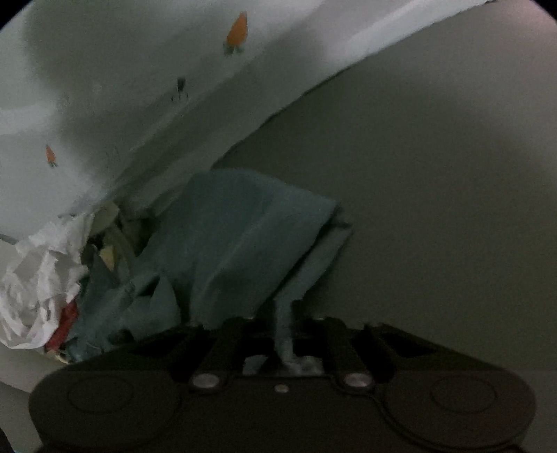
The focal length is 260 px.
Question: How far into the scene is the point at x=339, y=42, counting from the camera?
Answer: The depth is 31.5 centimeters.

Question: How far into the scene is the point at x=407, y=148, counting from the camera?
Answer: The depth is 22.0 centimeters.

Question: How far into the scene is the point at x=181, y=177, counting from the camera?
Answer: The depth is 52.1 centimeters.

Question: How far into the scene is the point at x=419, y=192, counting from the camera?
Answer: The depth is 19.7 centimeters.

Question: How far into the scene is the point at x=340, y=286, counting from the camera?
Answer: The depth is 21.1 centimeters.

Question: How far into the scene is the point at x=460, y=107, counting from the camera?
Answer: The depth is 19.3 centimeters.

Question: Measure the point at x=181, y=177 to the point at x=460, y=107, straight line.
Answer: Estimated: 51.9 centimeters.

